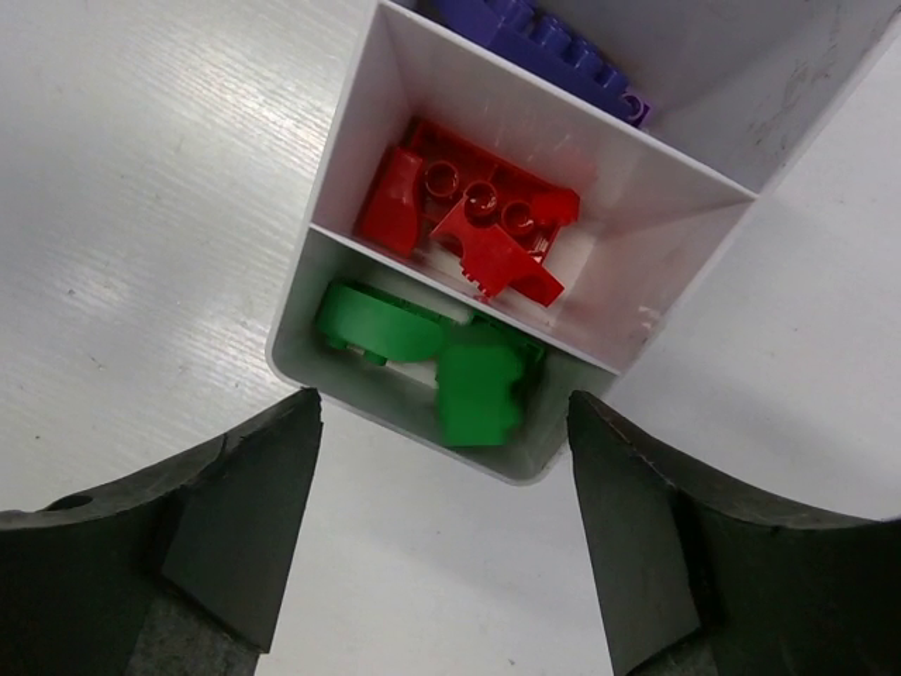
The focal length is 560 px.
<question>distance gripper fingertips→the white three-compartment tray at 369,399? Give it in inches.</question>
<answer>1.7</answer>
